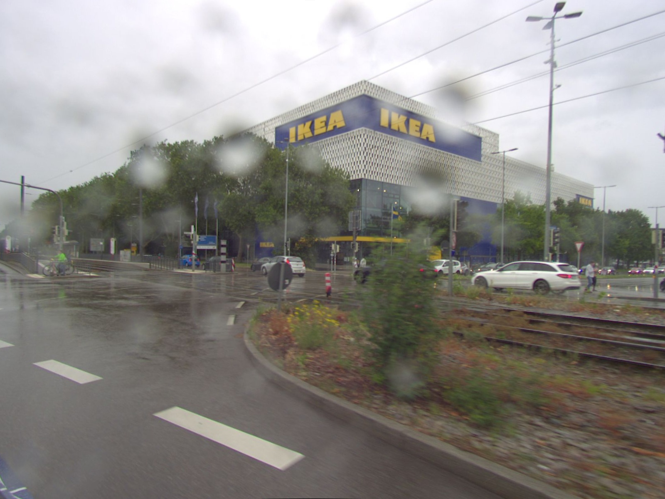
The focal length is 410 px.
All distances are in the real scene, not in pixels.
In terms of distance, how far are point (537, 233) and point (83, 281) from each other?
75738 millimetres

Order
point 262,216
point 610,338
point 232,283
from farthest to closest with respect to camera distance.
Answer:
point 262,216 → point 232,283 → point 610,338

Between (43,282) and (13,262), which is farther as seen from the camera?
(13,262)

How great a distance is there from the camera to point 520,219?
74.9m

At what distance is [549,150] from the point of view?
2233cm

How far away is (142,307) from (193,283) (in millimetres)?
22264

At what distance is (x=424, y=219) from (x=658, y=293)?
38.8 metres

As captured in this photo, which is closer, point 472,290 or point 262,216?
point 472,290

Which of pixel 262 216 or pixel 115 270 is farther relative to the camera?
pixel 262 216

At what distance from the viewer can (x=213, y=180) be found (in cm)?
6374

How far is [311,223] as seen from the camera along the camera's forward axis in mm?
52636

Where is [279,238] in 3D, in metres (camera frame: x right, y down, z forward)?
(-7.07, -1.38, 54.65)

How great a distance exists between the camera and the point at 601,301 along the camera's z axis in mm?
12690

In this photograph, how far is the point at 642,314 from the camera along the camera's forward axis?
37.9 ft

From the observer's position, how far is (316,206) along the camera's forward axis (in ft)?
178

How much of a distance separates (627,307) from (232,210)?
176 ft

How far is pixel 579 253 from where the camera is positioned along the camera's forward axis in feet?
93.0

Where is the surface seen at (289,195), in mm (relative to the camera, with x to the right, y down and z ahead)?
(-5633, -6812, 53530)

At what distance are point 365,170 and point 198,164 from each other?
28.4 metres

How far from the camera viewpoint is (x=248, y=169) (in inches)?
2572

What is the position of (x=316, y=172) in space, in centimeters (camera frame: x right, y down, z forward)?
(-212, -994, 5485)

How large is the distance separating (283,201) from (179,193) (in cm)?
2171

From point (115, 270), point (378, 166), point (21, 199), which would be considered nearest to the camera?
point (115, 270)
